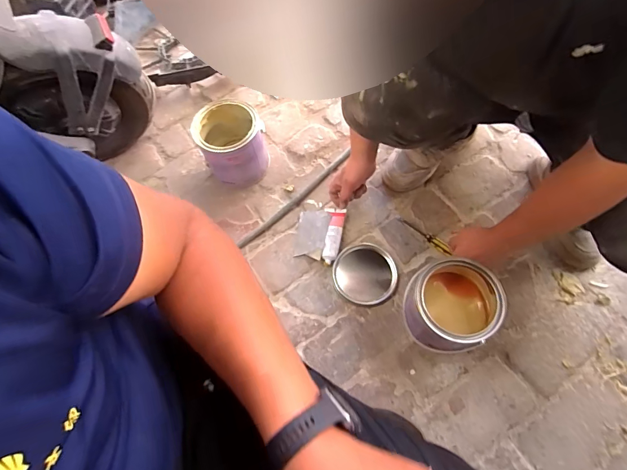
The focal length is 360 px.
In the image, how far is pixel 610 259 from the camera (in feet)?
1.75

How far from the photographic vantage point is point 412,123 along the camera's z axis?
1.846 feet

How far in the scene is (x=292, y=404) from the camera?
281 millimetres

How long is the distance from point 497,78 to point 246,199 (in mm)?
643

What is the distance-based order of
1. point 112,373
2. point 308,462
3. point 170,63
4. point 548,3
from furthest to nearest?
point 170,63, point 548,3, point 112,373, point 308,462

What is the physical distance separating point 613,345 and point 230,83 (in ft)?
3.87

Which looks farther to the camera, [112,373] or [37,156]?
[112,373]

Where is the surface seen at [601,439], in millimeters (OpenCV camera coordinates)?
(549, 390, 690)

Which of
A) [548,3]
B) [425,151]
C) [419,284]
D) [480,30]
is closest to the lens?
[548,3]

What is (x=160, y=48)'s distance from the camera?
116.4cm

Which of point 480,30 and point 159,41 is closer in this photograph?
point 480,30

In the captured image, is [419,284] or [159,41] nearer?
[419,284]

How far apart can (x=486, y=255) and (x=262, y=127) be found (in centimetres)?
57.5

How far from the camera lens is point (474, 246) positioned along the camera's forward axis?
0.71 m

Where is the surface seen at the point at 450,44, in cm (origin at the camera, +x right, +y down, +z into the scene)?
(17.1, -23.7, 45.2)

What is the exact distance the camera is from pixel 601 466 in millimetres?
677

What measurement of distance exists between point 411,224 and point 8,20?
0.84m

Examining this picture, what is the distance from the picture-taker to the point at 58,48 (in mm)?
690

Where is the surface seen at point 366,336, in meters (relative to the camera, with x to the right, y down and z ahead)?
(0.118, 0.224, 0.800)

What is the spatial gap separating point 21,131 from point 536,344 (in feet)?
2.94

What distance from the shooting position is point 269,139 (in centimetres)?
103.5

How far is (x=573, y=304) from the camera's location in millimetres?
793

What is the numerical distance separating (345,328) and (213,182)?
52.5 cm
